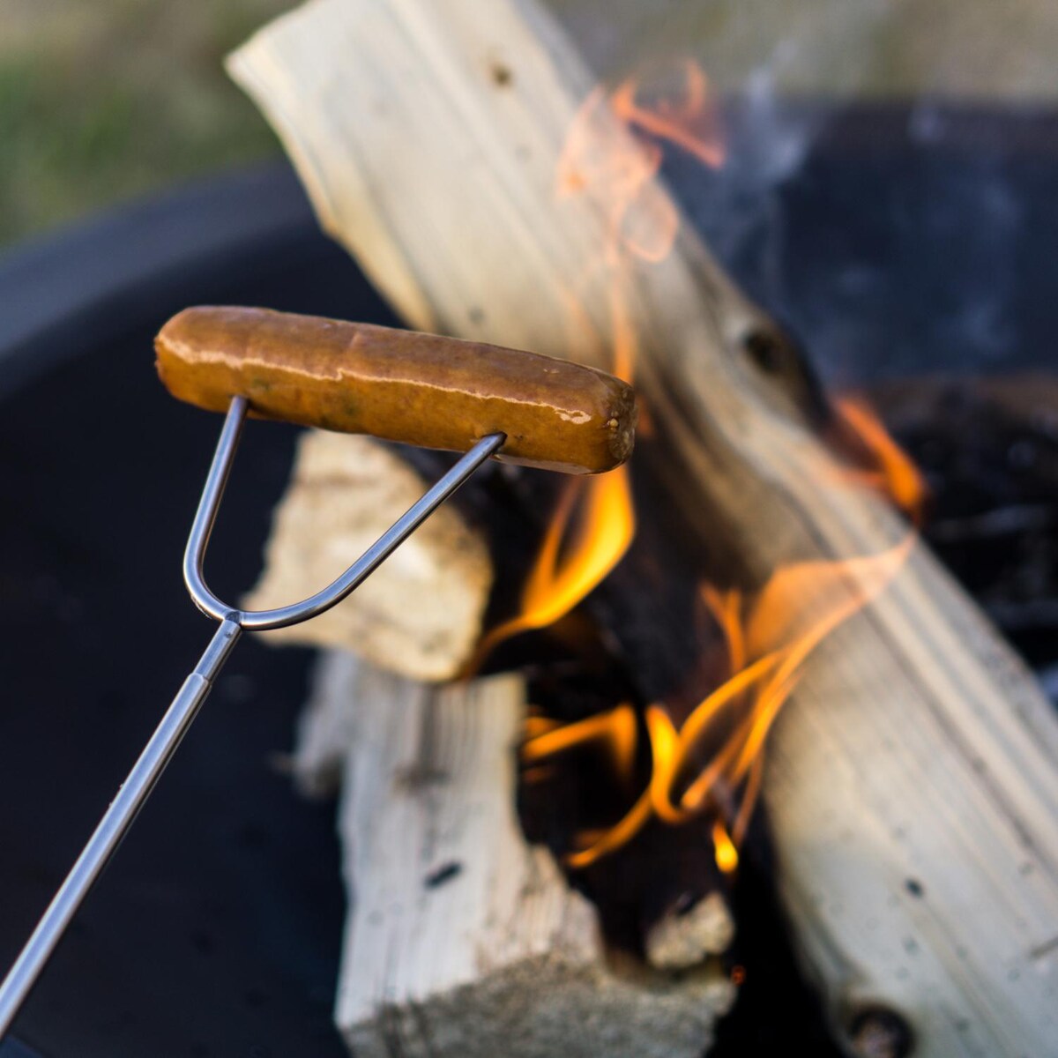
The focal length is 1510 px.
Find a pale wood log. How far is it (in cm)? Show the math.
Position in the image: (403, 587)
Endpoints: (295, 458), (465, 661)
Size in the image = sqrt((465 - 295)^2 + (661 - 458)^2) = 265 px
Real size ≈ 9.3 cm
Distance from the camera = focal length * real size / size in the image = 1510 * 9.3 / 265 = 53.0 cm
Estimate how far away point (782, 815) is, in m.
0.495
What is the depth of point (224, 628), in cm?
37.5
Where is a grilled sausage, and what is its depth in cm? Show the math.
Position in the image: (400, 387)
Endpoints: (154, 345), (633, 425)
Size in the image = sqrt((633 - 154)^2 + (425 - 345)^2) = 486 px
Real size ≈ 13.1 cm
Distance from the camera = focal length * real size / size in the image = 1510 * 13.1 / 486 = 40.7 cm
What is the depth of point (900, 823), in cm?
47.2
